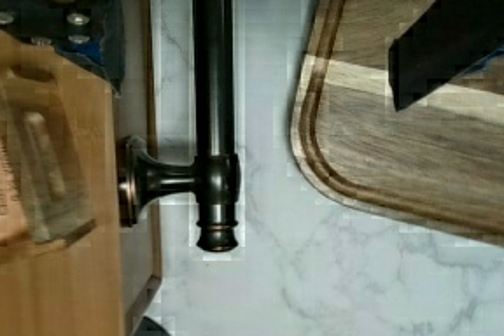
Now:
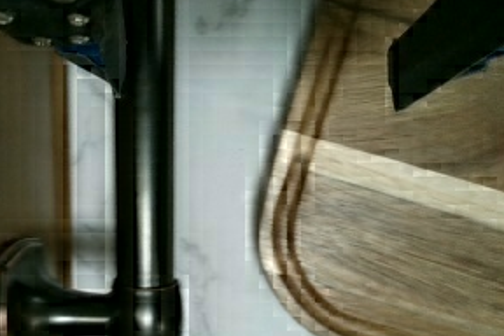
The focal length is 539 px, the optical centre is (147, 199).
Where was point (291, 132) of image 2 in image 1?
[310, 56]
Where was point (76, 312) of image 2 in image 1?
[173, 177]
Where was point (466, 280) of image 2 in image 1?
[437, 152]
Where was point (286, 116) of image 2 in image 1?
[306, 47]
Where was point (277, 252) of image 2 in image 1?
[303, 143]
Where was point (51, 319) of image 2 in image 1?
[160, 181]
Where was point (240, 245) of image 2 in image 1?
[276, 142]
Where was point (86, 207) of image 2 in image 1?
[165, 123]
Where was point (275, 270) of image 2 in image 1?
[302, 155]
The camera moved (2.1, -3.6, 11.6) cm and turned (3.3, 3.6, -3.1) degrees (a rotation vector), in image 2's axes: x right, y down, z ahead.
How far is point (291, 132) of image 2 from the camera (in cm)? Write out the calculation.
Match in image 1: (310, 56)
Lens distortion: small
Without the rotation = (310, 56) rotated by (-3.3, -3.6, 3.1) degrees = (278, 99)
Shift in y = 99 - 132 = -33 px
Pixels from centre = 99 - 199 = -100 px
Depth = (focal length * move down - pixels from centre * move ahead) / shift = (539 * (-3.6) - (-100) * 11.6) / (-33) = (-1940.4 - (-1160)) / (-33) = -780.4 / (-33) = 23.6 cm
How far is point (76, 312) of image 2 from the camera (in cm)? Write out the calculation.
Match in image 1: (173, 177)
Lens distortion: small
Without the rotation = (173, 177) rotated by (-3.3, -3.6, 3.1) degrees = (139, 209)
Shift in y = 209 - 312 = -103 px
Pixels from centre = 209 - 199 = 10 px
Depth = (focal length * move down - pixels from centre * move ahead) / shift = (539 * (-3.6) - 10 * 11.6) / (-103) = (-1940.4 - 116) / (-103) = -2056.4 / (-103) = 20.0 cm
